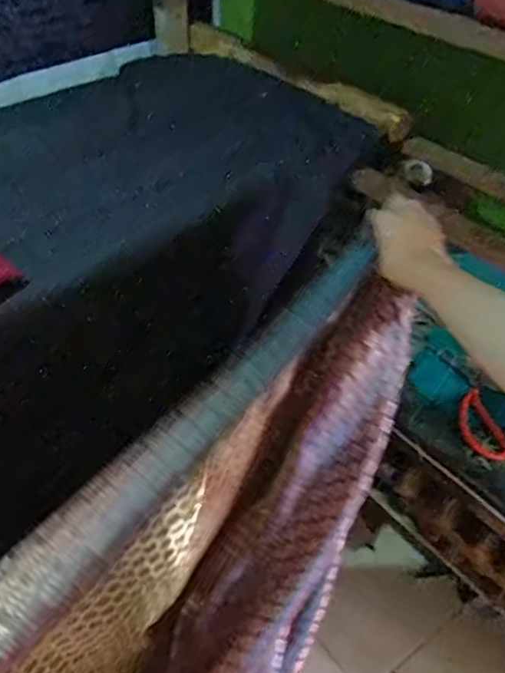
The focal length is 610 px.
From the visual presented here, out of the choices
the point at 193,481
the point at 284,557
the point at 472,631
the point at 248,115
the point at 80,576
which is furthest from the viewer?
the point at 472,631

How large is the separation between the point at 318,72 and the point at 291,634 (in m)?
0.851

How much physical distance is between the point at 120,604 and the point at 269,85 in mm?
803

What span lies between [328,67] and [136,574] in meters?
0.774

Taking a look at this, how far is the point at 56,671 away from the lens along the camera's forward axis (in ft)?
2.191

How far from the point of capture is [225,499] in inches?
27.87

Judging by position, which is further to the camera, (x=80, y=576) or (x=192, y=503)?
(x=192, y=503)

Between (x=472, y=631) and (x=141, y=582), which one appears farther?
(x=472, y=631)

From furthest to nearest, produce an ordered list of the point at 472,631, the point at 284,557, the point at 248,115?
the point at 472,631 → the point at 248,115 → the point at 284,557

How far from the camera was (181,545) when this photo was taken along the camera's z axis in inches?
27.18

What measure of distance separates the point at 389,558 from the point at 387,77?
0.966 meters

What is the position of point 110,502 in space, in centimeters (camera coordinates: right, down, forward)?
(-8.8, 10.1, 37.3)

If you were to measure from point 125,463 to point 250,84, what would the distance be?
82.0cm

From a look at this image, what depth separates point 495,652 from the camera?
117.5 cm

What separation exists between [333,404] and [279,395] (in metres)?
0.065

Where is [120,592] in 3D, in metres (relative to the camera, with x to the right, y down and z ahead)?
(-0.141, 0.271, 0.653)

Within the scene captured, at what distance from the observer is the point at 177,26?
47.57 inches

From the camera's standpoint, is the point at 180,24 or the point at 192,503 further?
the point at 180,24

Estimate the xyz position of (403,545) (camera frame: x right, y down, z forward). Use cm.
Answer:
(31.3, 43.7, 133.1)

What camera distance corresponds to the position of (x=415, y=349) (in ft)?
3.004

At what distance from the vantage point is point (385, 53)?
82.1 centimetres

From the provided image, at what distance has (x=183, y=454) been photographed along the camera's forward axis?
0.408 m

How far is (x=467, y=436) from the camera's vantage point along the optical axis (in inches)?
33.63
